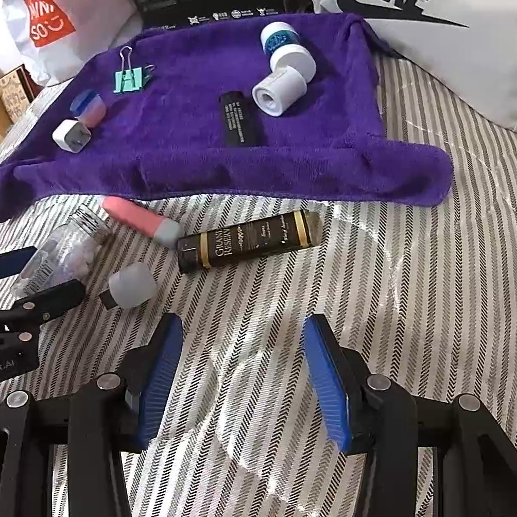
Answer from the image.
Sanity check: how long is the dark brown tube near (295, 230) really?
around 83 millimetres

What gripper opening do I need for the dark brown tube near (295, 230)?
around 21 millimetres

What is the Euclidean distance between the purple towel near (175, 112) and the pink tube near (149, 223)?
around 123 millimetres

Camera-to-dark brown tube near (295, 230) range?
around 170 millimetres

